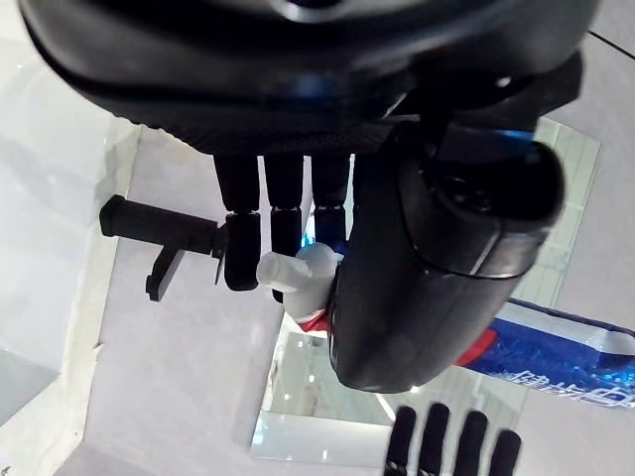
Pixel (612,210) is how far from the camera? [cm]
The camera is 64.7 centimeters from pixel (612,210).
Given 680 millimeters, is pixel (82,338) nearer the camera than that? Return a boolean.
true
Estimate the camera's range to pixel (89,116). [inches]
About 15.6 inches from the camera.
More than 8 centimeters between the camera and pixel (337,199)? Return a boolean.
true
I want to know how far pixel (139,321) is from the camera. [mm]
The camera is 549 millimeters from pixel (139,321).
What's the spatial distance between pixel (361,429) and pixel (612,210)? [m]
Around 0.711 meters.
